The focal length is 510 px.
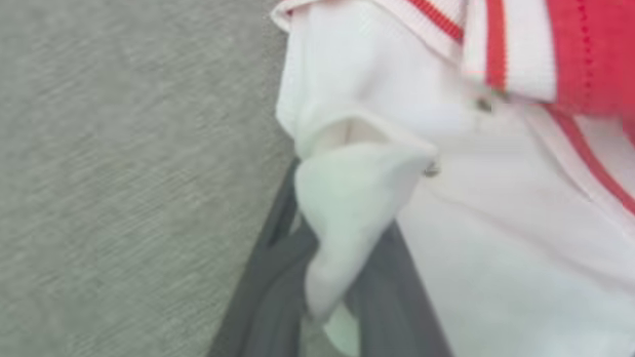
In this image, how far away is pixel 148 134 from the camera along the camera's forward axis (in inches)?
5.86

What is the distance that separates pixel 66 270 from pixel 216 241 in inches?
1.63

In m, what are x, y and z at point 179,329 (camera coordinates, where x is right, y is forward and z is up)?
(-0.036, 0.141, -0.040)

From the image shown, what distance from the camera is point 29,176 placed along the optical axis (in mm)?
150

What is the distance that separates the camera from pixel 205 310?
142 millimetres

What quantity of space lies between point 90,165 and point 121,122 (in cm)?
1.5

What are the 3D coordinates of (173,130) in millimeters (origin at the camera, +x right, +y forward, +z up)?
(-41, 149, 14)

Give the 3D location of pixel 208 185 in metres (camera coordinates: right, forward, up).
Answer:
(-0.030, 0.146, -0.002)

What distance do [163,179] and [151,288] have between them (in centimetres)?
3.0

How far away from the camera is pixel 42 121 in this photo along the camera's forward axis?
152 mm

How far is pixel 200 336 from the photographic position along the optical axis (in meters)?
0.141

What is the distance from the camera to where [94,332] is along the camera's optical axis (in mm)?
142

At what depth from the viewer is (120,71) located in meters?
0.153

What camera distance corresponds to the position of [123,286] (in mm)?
143

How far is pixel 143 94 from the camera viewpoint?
0.495 feet

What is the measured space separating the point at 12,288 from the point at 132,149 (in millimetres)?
49

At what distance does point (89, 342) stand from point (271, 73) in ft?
0.288

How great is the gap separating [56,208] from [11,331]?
0.111ft
